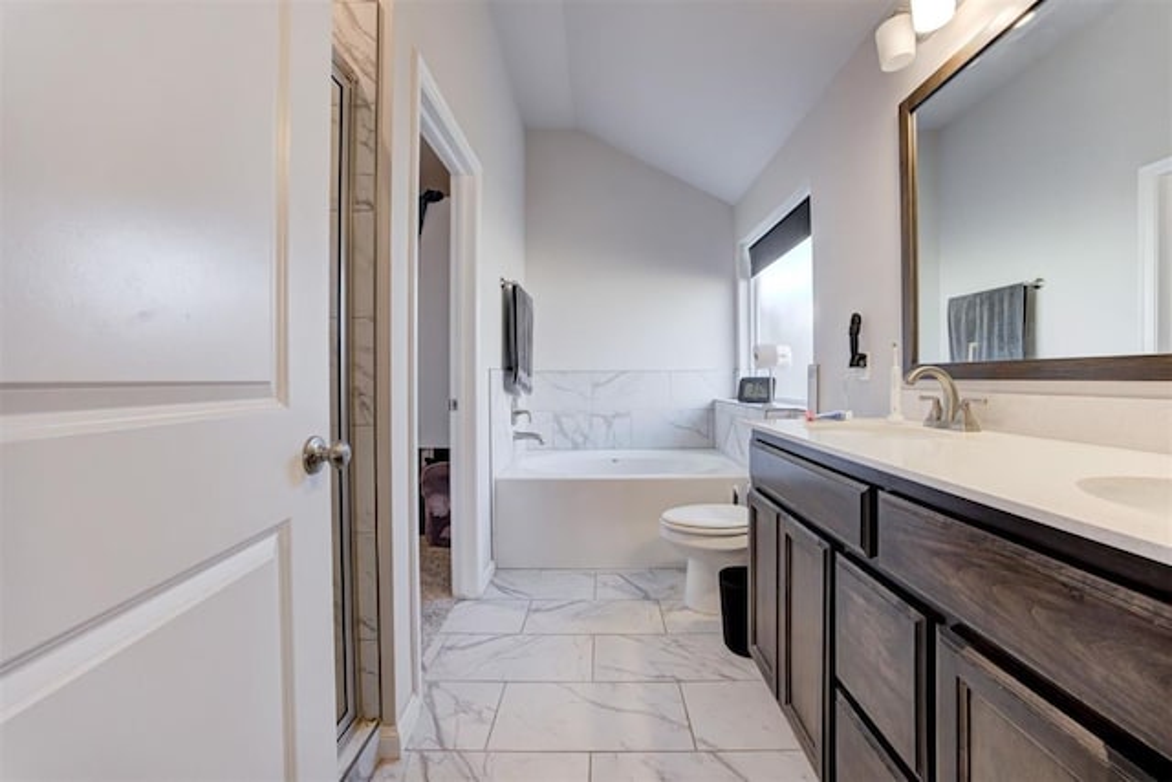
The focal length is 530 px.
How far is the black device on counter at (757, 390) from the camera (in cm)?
337.7
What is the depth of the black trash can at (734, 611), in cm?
198.3
